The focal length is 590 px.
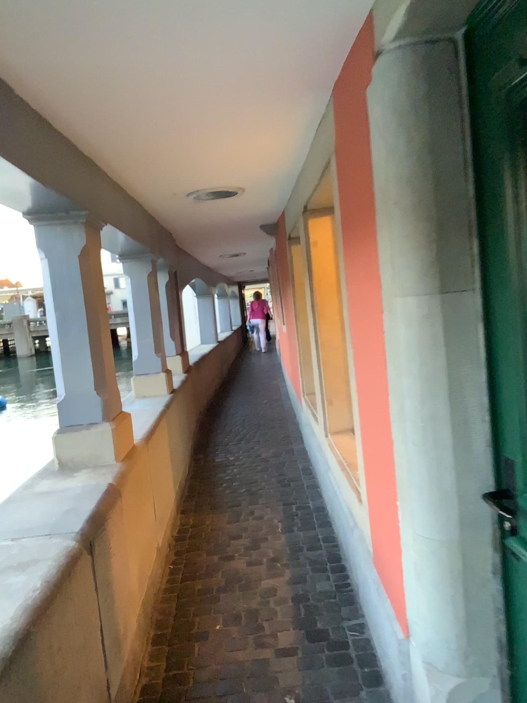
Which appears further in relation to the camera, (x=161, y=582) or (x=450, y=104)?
(x=161, y=582)

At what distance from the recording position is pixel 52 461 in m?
2.64

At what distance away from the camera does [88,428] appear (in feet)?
8.66

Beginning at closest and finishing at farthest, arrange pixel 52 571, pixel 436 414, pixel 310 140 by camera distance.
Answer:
pixel 436 414
pixel 52 571
pixel 310 140

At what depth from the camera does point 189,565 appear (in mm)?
3109

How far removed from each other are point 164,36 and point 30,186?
0.78 metres

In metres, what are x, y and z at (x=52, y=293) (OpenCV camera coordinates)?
(-0.93, -0.22, 2.59)

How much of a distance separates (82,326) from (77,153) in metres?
0.75

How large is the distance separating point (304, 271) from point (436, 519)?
7.53ft

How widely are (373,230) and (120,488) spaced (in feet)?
5.47

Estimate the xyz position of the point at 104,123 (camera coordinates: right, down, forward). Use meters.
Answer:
(-0.57, -0.79, 2.10)

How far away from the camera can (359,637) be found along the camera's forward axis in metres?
2.32

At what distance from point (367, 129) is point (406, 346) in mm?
611

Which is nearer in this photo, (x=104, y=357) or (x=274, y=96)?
(x=274, y=96)

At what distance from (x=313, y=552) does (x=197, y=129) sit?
217cm

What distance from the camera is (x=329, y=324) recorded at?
136 inches

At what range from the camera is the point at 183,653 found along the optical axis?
92.7 inches

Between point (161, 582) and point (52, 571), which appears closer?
point (52, 571)

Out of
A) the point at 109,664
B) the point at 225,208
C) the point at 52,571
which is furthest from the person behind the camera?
the point at 225,208

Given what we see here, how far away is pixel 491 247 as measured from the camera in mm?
1324

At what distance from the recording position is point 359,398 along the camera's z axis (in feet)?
6.81

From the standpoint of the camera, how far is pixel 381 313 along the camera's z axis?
1567 mm

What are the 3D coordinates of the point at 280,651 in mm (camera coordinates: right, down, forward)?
(70, 1211, 2316)
